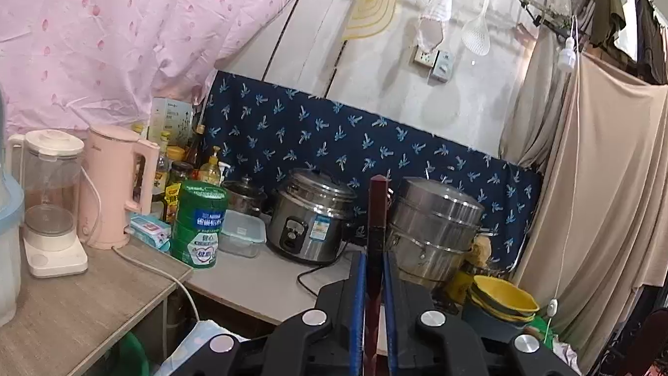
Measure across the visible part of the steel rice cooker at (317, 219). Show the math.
True span ≈ 22.7 cm
Endpoints: (274, 208), (345, 227)
Span in the image = sqrt((345 - 274)^2 + (227 - 208)^2) = 73 px
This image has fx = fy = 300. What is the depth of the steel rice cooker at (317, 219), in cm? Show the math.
Distance from the camera = focal length * true span / span in the image = 300 * 22.7 / 73 = 93.3 cm
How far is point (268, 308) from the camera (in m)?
0.597
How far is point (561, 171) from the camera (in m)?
1.063
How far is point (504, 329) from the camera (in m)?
0.730
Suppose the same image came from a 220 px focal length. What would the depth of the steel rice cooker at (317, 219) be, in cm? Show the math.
Distance from the camera = focal length * true span / span in the image = 220 * 22.7 / 73 = 68.4 cm
